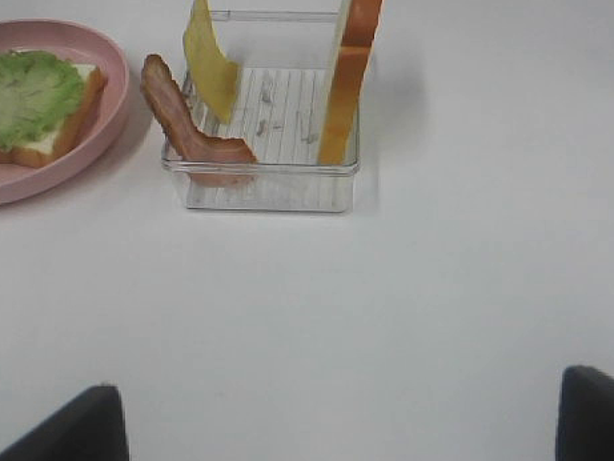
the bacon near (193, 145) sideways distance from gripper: left by 8.8 cm
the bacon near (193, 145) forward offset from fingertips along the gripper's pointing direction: 35.4 cm
